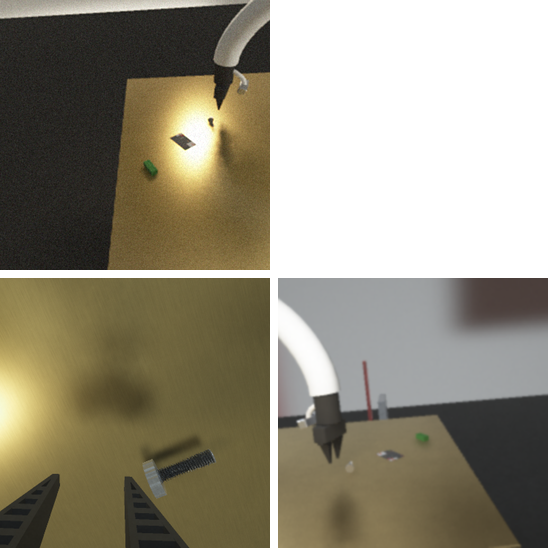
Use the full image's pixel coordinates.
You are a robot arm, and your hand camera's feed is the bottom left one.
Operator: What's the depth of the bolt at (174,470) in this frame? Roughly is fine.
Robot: Approximately 14 cm
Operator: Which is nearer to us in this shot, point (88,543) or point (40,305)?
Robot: Point (40,305)
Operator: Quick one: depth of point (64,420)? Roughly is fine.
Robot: Approximately 14 cm
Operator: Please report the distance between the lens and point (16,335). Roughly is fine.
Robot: Approximately 12 cm
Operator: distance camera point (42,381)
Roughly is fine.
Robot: Approximately 13 cm
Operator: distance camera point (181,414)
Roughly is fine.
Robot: Approximately 15 cm
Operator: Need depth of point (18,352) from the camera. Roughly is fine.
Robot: Approximately 13 cm
